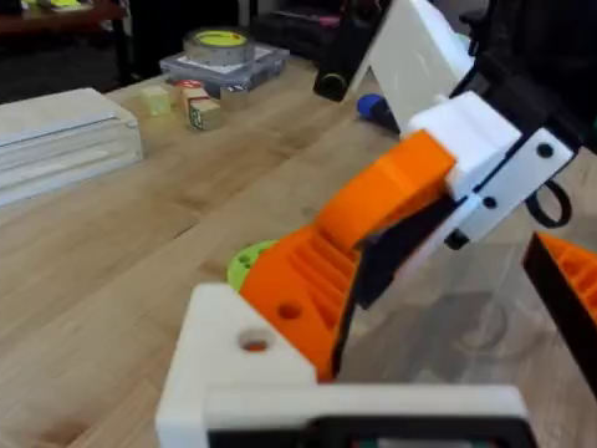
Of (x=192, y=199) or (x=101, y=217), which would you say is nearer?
(x=101, y=217)

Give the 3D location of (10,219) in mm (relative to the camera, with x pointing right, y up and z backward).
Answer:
(-271, 4, -438)

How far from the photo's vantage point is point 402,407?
0.122 m

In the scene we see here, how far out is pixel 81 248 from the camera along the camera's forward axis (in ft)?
1.356

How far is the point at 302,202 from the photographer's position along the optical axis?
49.7 cm

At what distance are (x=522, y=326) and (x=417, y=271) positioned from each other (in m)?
0.099

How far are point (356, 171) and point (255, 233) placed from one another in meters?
0.178

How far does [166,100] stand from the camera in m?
0.632

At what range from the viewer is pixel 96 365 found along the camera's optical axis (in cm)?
31.9

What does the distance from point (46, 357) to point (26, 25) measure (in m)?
1.291

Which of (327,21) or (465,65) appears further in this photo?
(327,21)

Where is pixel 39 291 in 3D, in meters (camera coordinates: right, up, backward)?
(-0.206, -0.054, -0.368)

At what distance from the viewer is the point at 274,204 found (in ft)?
1.603

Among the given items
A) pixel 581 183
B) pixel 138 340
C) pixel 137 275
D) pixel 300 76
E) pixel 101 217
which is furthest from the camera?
pixel 300 76

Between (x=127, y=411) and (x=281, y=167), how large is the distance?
33.2 centimetres

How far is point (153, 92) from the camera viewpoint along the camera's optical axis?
62.6cm

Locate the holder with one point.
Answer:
[243,263]

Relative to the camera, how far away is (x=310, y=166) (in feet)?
1.838
